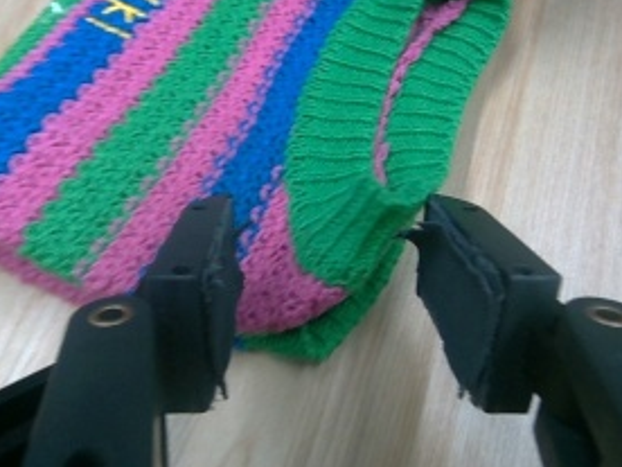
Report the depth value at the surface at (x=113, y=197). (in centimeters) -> About 11.7 centimeters from the camera.
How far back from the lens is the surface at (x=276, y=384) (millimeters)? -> 115 millimeters.
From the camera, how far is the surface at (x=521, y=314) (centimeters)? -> I'd estimate 7.3 centimeters.
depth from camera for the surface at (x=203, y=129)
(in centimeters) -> That's 12.8 centimeters.
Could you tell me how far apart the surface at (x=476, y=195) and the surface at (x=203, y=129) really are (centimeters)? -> I'd say 7.7 centimeters.
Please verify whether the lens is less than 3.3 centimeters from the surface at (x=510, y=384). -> no
